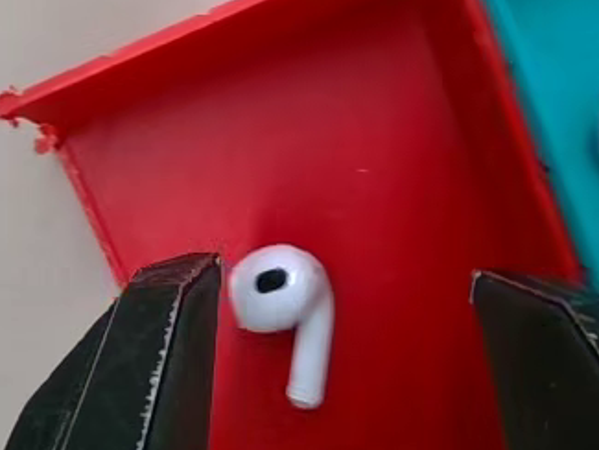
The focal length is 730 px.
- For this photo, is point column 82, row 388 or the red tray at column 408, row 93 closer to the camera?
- point column 82, row 388
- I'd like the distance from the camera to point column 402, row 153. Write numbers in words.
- thirteen centimetres
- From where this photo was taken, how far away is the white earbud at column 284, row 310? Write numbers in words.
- twelve centimetres
